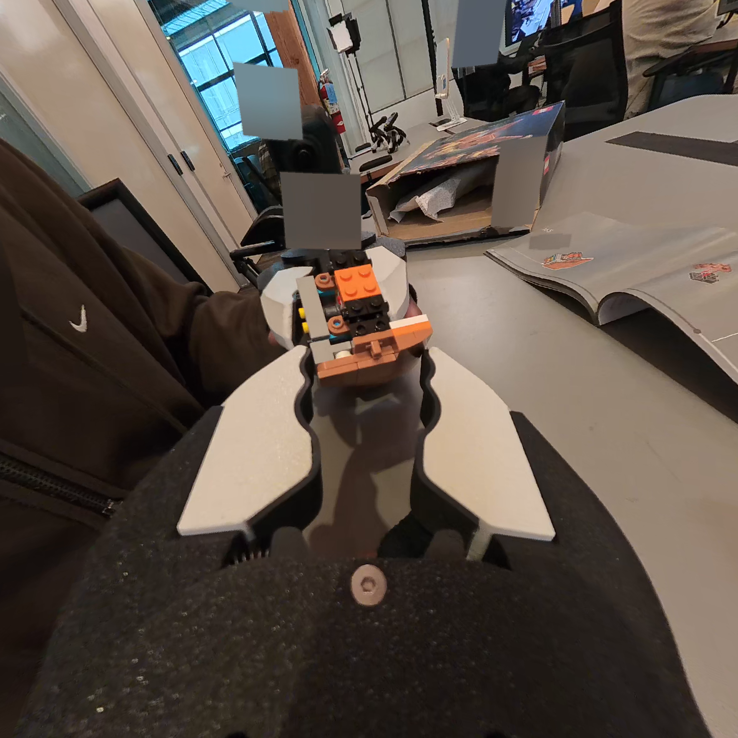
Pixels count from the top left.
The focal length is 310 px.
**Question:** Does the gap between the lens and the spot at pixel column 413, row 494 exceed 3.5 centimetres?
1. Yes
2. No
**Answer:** 1

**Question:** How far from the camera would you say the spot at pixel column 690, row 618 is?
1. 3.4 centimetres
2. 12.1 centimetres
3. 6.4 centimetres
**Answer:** 2

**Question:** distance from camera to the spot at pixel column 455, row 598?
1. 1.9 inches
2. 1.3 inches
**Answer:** 1

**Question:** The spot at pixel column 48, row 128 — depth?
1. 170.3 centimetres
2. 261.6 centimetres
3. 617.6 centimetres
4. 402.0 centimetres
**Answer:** 1

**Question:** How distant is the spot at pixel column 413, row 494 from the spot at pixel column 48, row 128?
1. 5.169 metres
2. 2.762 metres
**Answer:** 2

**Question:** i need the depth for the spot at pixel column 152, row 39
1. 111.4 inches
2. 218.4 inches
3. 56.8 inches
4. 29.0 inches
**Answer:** 1

